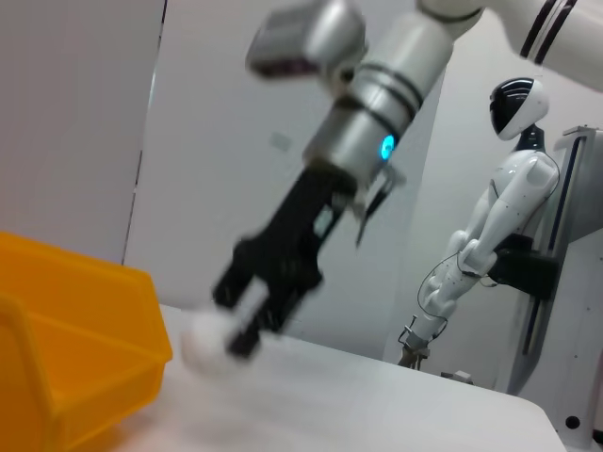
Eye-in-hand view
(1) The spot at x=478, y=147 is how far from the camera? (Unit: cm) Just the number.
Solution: 249.0
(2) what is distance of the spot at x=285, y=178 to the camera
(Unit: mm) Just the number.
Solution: 815
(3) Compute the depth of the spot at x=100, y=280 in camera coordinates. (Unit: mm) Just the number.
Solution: 484
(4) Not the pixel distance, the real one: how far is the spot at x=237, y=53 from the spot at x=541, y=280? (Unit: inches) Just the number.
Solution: 59.6
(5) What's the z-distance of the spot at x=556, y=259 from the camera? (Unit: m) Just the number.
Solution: 1.934
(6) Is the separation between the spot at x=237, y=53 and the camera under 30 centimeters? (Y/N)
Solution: N
